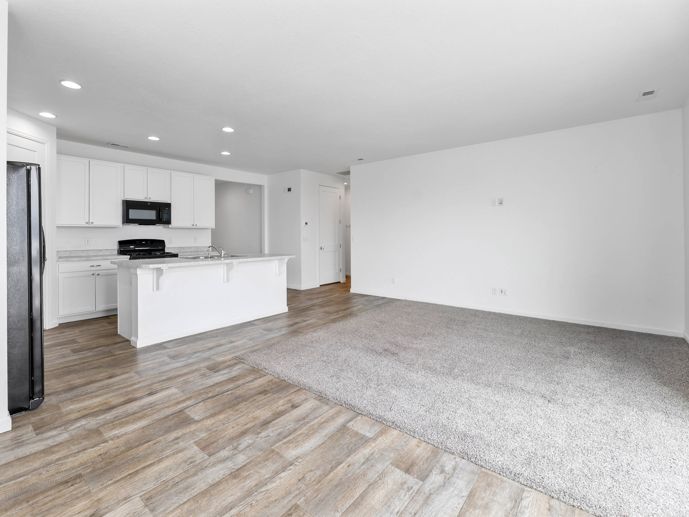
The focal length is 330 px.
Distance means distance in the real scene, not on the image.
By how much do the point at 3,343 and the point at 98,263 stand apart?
311cm

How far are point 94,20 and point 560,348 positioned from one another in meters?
4.96

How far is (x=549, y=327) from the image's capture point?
4.40 meters

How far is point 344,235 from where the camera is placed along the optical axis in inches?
363

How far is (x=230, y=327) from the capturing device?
428cm

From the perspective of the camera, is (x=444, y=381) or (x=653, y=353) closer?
(x=444, y=381)

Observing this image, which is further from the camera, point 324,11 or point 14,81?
point 14,81

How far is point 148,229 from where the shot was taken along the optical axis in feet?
18.7

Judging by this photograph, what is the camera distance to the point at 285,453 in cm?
182

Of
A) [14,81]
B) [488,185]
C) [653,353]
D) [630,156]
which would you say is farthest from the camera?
[488,185]

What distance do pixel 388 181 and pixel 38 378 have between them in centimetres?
555

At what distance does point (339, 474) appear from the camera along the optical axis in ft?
5.49

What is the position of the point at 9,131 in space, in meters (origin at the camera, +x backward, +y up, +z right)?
(-3.53, 1.42, -3.75)

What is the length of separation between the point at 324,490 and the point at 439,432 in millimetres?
826

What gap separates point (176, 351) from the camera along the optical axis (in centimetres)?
335

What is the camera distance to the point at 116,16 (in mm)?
2083

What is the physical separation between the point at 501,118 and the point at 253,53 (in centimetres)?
308

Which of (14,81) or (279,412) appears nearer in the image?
(279,412)

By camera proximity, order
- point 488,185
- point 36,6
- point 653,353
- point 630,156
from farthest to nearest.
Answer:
point 488,185, point 630,156, point 653,353, point 36,6

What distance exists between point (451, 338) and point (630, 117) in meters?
3.51

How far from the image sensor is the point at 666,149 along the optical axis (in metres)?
4.00

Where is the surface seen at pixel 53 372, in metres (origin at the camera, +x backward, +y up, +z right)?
(-2.78, -1.00, -2.56)

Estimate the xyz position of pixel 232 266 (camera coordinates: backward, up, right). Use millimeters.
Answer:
(-4350, -104, -1507)
